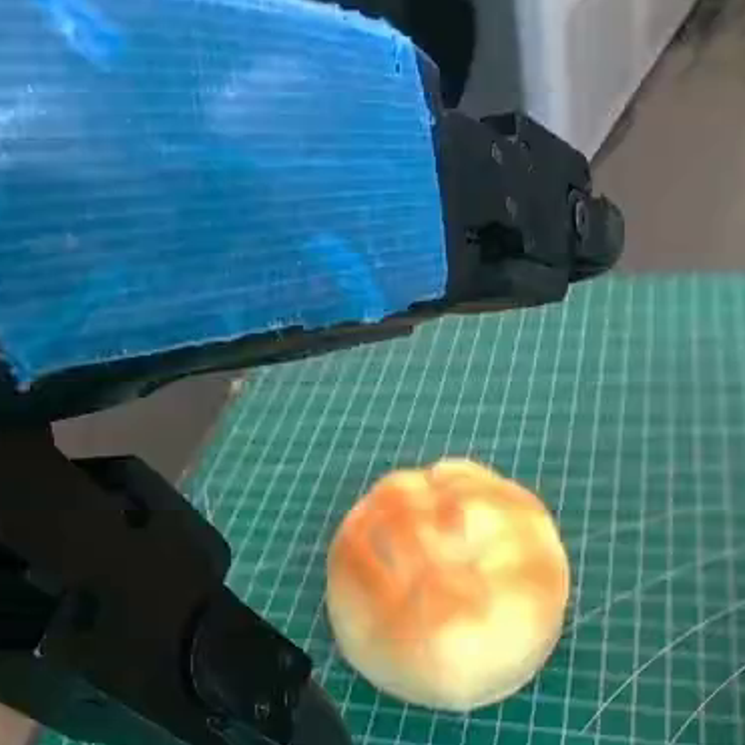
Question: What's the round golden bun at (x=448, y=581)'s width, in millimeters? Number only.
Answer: 72

